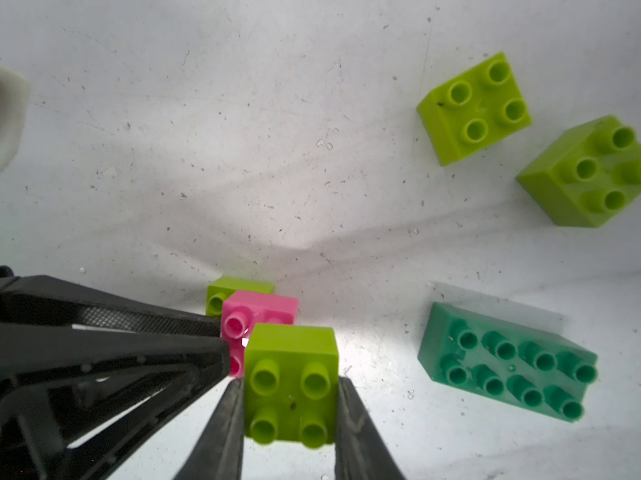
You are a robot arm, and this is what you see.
[request] what is distance of the spot at pixel [448, 335] to the camera
Answer in a sentence.
[reply] Measured from the camera, the spot at pixel [448, 335] is 13 centimeters away.
[request] What's the depth to the spot at pixel [247, 157]? Answer in a sentence.
[reply] The estimated depth of the spot at pixel [247, 157] from the camera is 15 centimeters.
[request] Judging from the image, how far is the spot at pixel [486, 26] from the spot at pixel [448, 335]? Answer in a sentence.
[reply] The real-world distance between the spot at pixel [486, 26] and the spot at pixel [448, 335] is approximately 14 centimeters.
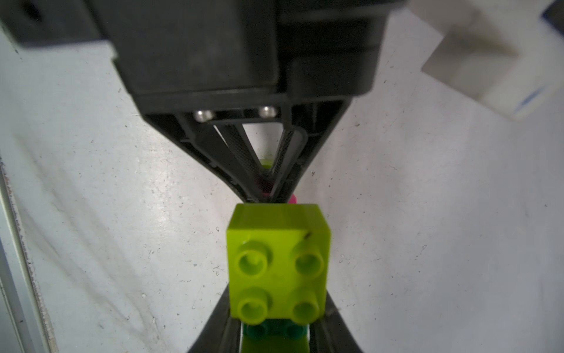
[request] what is distance of the spot at pixel [320, 189] to the camera
Answer in a sentence.
[reply] Measured from the camera, the spot at pixel [320, 189] is 17 centimeters away.
[request] What's the depth to the spot at pixel [500, 339]? Answer in a sentence.
[reply] The estimated depth of the spot at pixel [500, 339] from the camera is 24 centimeters.
[request] Judging from the image, how far is the spot at pixel [393, 271] from the spot at pixel [500, 339]? Answer in a sentence.
[reply] The real-world distance between the spot at pixel [393, 271] and the spot at pixel [500, 339] is approximately 20 centimeters.
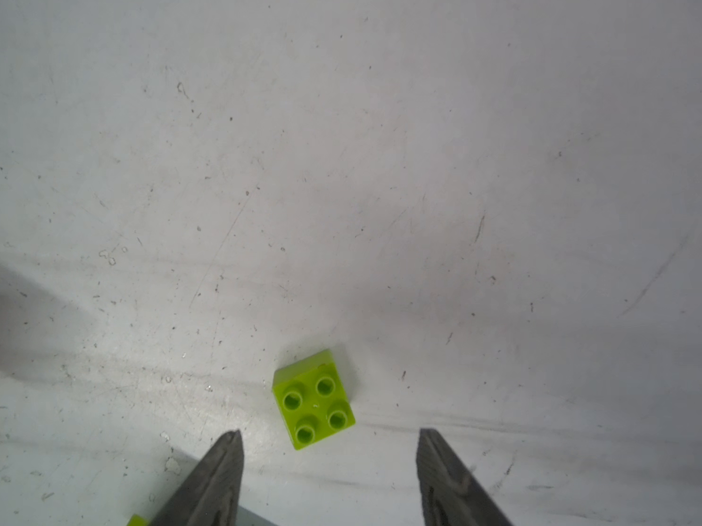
[request] what is distance of the spot at pixel [108, 263] to the camera
Answer in a sentence.
[reply] Measured from the camera, the spot at pixel [108, 263] is 14 centimeters away.
[request] What's the depth to the spot at pixel [358, 338]? Answer in a sentence.
[reply] The estimated depth of the spot at pixel [358, 338] from the camera is 17 centimeters.
[request] Judging from the image, how far is the spot at pixel [352, 60] from the spot at pixel [108, 263]? Answer in a sentence.
[reply] The real-world distance between the spot at pixel [352, 60] and the spot at pixel [108, 263] is approximately 15 centimeters.
